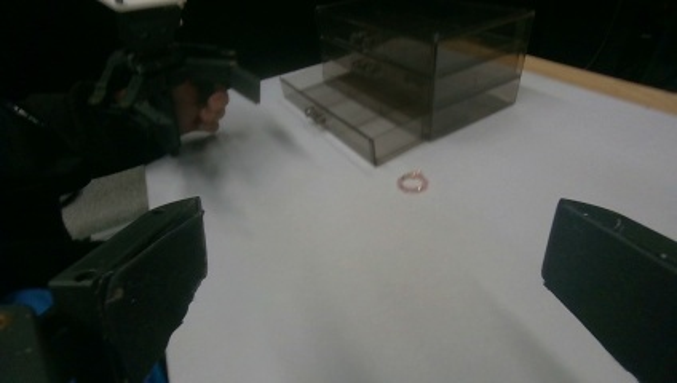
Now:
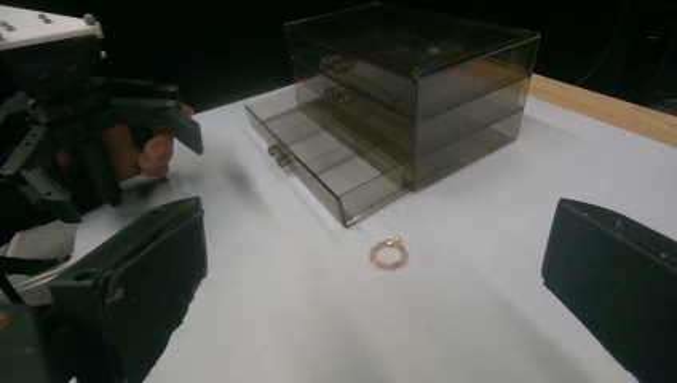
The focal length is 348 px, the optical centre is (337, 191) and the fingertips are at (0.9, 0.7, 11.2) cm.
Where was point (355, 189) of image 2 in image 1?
[385, 133]
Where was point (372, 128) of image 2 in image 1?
[394, 93]
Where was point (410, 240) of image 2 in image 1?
[429, 173]
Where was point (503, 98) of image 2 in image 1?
[504, 68]
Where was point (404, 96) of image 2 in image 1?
[424, 60]
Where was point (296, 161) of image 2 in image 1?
[331, 118]
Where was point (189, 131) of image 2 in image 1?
[250, 83]
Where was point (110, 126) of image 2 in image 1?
[182, 82]
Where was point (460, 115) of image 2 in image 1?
[469, 78]
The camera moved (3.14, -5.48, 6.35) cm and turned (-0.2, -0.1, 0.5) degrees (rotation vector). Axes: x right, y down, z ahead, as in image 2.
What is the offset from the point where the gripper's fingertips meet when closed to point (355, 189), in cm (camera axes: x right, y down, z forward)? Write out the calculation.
In image 1: (385, 133)
Lens distortion: small
With the camera's turn undone = (385, 133) rotated by (0.2, 0.1, -0.5) degrees = (385, 131)
Parallax in y = 131 - 189 = -58 px
Pixels from centre = 131 - 191 = -60 px
Depth = (focal length * move down - pixels from centre * move ahead) / parallax = (348 * (-5.48) - (-60) * 6.35) / (-58) = (-1907.04 - (-381)) / (-58) = -1526.04 / (-58) = 26.3 cm
Right of the camera = (x - centre x) * depth / focal length = (355 - 337) * 26.3 / 348 = 1.4 cm
Down from the camera = (y - centre y) * depth / focal length = (189 - 191) * 26.3 / 348 = -0.2 cm
Offset = (right, down, depth) - fingertips = (1.4, -0.2, 26.3) - (0.9, 0.7, 11.2) = (0.5, -0.9, 15.1) cm
Between the fingers? no
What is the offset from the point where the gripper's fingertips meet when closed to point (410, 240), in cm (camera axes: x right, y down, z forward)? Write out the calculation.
In image 1: (429, 173)
Lens distortion: small
With the camera's turn undone = (429, 173) rotated by (0.2, 0.1, -0.5) degrees = (430, 171)
Parallax in y = 171 - 240 = -69 px
Pixels from centre = 171 - 191 = -20 px
Depth = (focal length * move down - pixels from centre * move ahead) / parallax = (348 * (-5.48) - (-20) * 6.35) / (-69) = (-1907.04 - (-127)) / (-69) = -1780.04 / (-69) = 25.8 cm
Right of the camera = (x - centre x) * depth / focal length = (410 - 337) * 25.8 / 348 = 5.4 cm
Down from the camera = (y - centre y) * depth / focal length = (240 - 191) * 25.8 / 348 = 3.6 cm
Offset = (right, down, depth) - fingertips = (5.4, 3.6, 25.8) - (0.9, 0.7, 11.2) = (4.5, 2.9, 14.6) cm
Between the fingers? no
